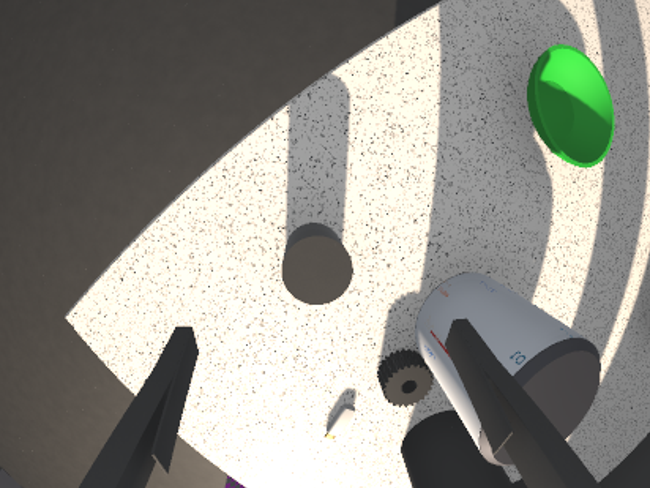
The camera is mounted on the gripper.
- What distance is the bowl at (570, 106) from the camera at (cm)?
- around 19.4 centimeters
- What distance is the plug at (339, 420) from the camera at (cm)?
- around 22.5 centimeters
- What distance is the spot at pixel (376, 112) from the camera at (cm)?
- around 19.1 centimeters
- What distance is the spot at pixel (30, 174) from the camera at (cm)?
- around 96.1 centimeters
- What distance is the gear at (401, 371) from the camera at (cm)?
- around 20.3 centimeters
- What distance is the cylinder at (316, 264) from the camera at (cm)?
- around 16.1 centimeters
